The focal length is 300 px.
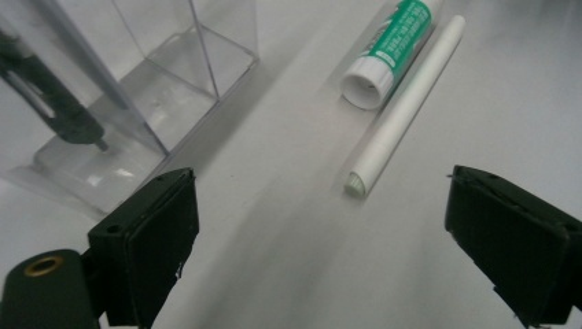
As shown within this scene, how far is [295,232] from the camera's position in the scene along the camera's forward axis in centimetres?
14.0

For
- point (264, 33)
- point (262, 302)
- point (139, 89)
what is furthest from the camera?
point (264, 33)

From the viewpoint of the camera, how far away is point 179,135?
0.160m

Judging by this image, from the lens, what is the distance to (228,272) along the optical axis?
0.430 ft

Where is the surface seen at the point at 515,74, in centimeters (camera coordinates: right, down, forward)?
(14.4, -5.7, 18.8)

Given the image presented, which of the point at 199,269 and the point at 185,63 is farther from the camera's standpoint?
the point at 185,63

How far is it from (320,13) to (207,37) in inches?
3.12

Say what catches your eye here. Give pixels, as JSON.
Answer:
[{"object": "clear plastic box", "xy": [137, 82]}]

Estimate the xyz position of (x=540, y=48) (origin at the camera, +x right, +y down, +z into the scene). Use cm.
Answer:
(16.8, -7.8, 19.8)

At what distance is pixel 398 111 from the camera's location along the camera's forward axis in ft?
0.535

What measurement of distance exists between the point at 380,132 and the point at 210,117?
93 mm

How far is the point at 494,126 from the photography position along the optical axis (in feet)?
0.556

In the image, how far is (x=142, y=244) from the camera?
0.063 metres

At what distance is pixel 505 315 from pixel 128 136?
0.199 metres

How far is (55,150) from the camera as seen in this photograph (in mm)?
154

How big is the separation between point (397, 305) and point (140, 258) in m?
0.110

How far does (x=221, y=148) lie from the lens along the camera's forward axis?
0.516 feet

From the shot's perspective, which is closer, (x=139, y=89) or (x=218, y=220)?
(x=218, y=220)
